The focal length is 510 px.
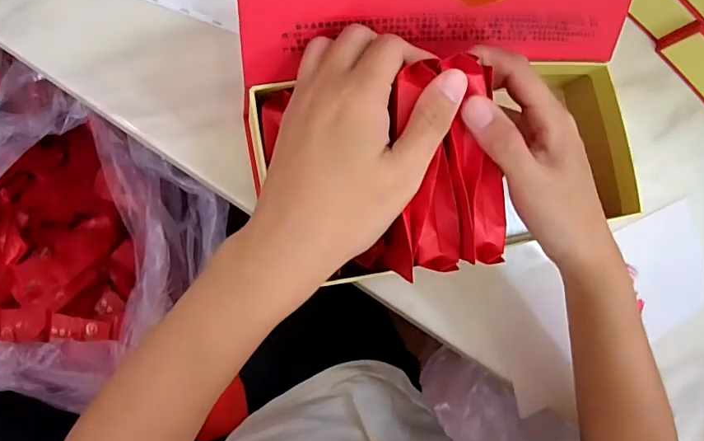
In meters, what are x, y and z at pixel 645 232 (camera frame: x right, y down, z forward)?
(0.269, 0.007, 0.410)

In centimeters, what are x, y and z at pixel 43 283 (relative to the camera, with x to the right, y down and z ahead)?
(-46.7, 8.9, 66.2)

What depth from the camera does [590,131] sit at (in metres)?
0.370

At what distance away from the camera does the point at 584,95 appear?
0.368 meters

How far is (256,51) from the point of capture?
261 mm

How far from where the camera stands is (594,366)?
287mm

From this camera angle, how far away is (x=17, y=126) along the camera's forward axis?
0.489 meters

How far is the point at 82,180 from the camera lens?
2.259 feet

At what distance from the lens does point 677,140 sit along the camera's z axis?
0.428m

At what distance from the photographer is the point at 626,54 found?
43.1 cm

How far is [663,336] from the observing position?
411 millimetres

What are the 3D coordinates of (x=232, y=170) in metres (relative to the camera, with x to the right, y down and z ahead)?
(-0.081, -0.034, 0.338)
